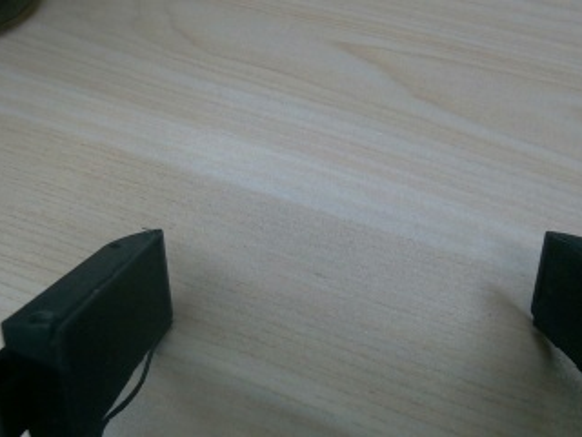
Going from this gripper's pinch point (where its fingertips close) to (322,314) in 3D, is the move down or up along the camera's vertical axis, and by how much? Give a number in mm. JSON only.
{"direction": "down", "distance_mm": 18}

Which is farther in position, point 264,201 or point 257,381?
point 264,201

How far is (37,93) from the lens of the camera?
140mm

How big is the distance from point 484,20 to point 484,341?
0.126 meters

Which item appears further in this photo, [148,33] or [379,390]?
[148,33]

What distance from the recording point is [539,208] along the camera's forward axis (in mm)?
113

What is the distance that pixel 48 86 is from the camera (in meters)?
0.141

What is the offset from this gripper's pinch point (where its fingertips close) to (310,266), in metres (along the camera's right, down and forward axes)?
(-0.011, 0.007, -0.004)

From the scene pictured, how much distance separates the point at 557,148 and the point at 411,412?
0.312 feet

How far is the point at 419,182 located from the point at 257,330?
0.210 ft

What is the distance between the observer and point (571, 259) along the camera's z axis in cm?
7.2

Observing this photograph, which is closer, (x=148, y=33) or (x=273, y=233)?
(x=273, y=233)

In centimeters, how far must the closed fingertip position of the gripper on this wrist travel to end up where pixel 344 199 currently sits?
1.3

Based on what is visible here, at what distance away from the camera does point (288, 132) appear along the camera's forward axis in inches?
5.07

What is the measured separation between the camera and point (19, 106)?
137mm

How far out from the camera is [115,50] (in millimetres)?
149

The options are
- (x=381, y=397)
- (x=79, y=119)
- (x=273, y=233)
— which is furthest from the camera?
(x=79, y=119)

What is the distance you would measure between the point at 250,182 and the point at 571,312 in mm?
87

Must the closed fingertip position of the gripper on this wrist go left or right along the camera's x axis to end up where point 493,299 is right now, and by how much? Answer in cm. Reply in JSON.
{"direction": "right", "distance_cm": 3.8}

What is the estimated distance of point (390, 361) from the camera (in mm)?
95

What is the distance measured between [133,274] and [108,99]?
0.090 m

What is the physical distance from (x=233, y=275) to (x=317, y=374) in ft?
0.109

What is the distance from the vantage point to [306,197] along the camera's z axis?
0.117 m

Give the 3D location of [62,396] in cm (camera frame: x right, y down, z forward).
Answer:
(-3.1, 2.4, 5.6)

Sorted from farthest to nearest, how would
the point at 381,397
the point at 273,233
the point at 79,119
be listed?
the point at 79,119 > the point at 273,233 > the point at 381,397

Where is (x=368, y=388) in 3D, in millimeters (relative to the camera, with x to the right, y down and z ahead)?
(18, 40, 93)

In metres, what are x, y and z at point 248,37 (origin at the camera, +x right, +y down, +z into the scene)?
(-0.016, -0.068, 0.150)
